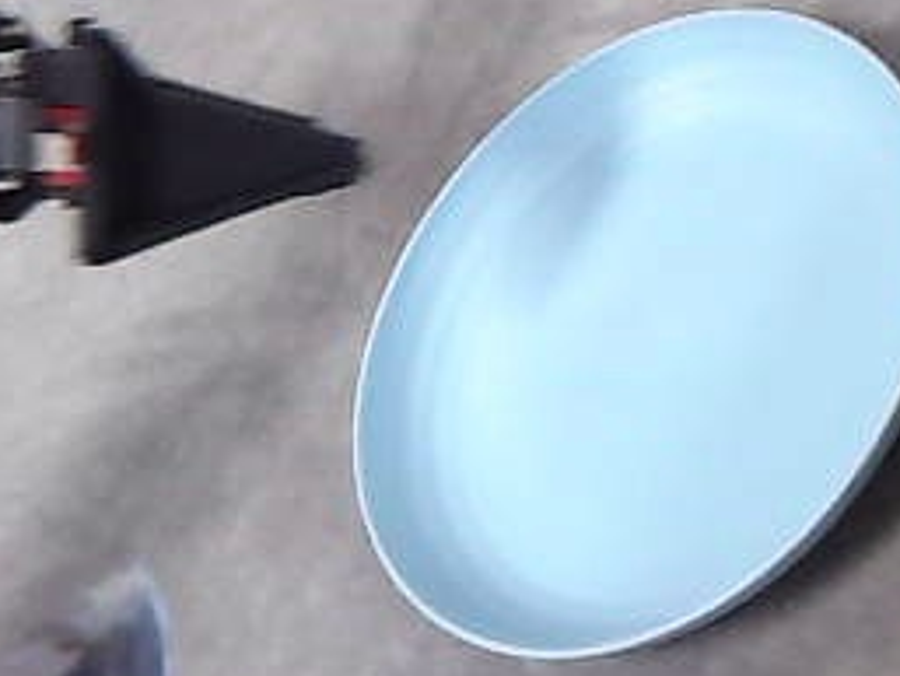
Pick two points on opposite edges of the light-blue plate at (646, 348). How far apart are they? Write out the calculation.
Physical size: about 19.5 cm
Opposite edges: (401, 587), (899, 89)
Size in pixels = sqrt((899 - 401)^2 + (587 - 89)^2) = 704 px
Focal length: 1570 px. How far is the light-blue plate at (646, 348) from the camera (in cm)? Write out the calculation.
Depth = focal length * physical size / size in pixels = 1570 * 19.5 / 704 = 43.5 cm
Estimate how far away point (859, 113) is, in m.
0.438
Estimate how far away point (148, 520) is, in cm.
57.2
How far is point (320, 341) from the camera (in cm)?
56.1
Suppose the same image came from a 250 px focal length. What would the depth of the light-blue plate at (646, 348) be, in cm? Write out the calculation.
Depth = focal length * physical size / size in pixels = 250 * 19.5 / 704 = 6.9 cm
